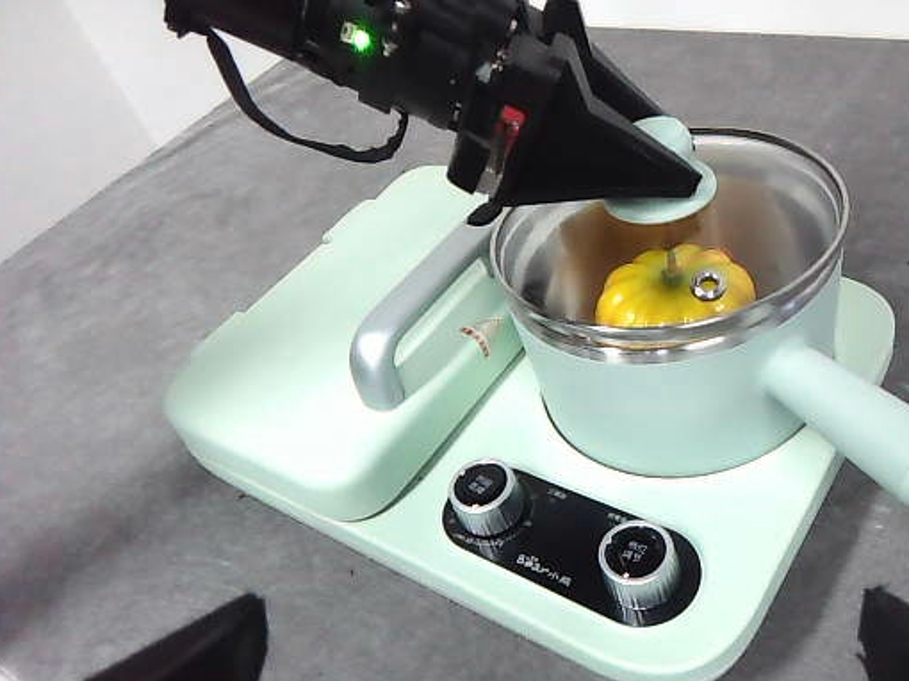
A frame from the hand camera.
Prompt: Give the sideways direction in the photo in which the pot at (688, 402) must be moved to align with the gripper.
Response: left

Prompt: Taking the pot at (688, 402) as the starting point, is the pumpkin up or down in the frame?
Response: up

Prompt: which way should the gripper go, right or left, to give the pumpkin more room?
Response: left

